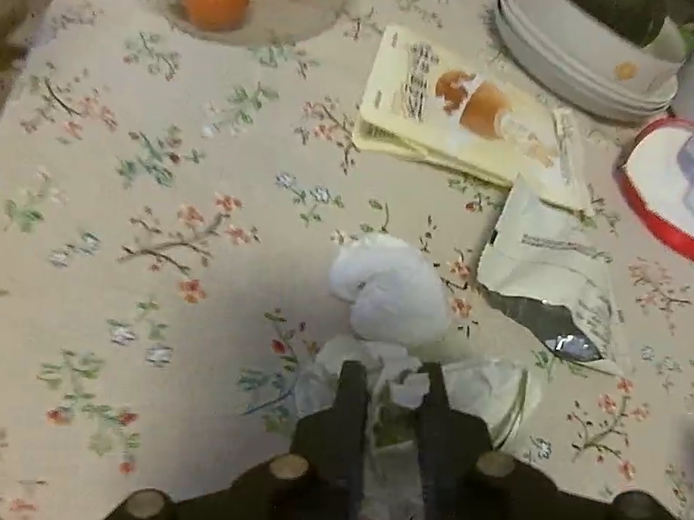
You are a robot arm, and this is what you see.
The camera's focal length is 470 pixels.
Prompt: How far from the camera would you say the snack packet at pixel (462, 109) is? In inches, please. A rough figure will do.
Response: The depth is 10 inches.

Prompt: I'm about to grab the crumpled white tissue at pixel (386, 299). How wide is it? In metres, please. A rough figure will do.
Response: I'd say 0.04 metres.

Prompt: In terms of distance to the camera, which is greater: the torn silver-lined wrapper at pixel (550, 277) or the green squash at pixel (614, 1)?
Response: I think the green squash.

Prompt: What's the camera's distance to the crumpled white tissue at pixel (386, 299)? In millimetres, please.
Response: Roughly 172 millimetres.

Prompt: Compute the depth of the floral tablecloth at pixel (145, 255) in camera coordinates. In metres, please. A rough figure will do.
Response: The depth is 0.17 metres.

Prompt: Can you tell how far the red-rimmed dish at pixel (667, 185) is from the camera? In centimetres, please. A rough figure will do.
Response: I'd estimate 30 centimetres.

